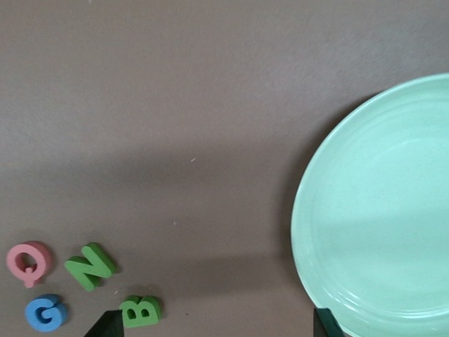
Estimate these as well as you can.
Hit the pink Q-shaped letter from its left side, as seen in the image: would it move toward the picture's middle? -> yes
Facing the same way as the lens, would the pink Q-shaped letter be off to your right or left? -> left
